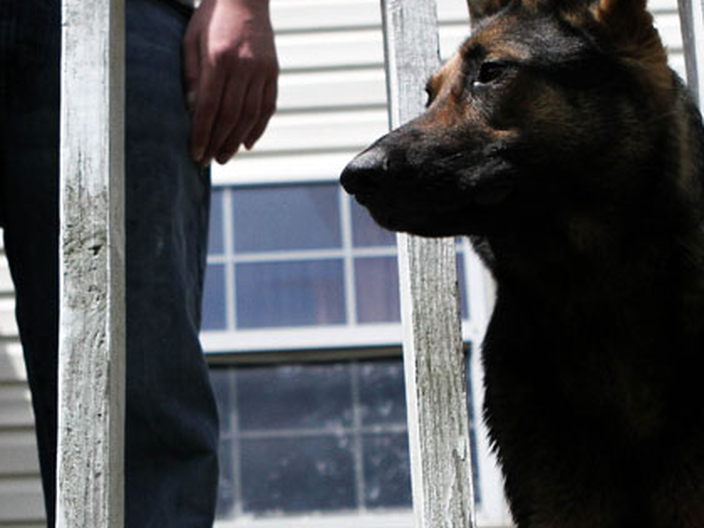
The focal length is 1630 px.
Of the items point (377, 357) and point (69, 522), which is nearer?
point (69, 522)

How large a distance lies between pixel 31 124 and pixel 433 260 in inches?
33.9

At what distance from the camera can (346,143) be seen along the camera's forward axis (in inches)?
245

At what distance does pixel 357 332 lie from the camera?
5.91 metres

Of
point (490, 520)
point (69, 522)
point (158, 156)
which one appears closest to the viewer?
point (69, 522)

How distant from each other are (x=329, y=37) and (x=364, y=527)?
196 centimetres

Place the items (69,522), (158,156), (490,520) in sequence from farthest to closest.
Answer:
(490,520), (158,156), (69,522)

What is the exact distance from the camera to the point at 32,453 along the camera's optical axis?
5800mm

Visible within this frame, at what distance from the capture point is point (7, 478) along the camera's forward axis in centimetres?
575

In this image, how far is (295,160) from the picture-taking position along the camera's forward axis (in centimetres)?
618

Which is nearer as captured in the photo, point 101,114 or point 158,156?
point 101,114

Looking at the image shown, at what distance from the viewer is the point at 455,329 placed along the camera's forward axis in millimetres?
1693

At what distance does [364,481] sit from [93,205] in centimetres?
412

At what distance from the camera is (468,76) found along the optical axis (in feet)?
8.43

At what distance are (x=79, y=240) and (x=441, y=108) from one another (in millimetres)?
835

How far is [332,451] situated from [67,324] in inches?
164

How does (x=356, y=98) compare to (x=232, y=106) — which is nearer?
(x=232, y=106)

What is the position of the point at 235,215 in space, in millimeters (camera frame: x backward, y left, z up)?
(-6167, 442, 184)

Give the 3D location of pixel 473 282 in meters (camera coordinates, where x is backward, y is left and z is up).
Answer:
(-5.93, -0.44, -0.07)

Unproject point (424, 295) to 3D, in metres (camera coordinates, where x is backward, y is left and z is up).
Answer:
(-1.72, -0.08, -0.03)

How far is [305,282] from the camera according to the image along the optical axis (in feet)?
19.8

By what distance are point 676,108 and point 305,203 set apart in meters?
3.56

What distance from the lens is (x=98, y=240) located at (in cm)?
170
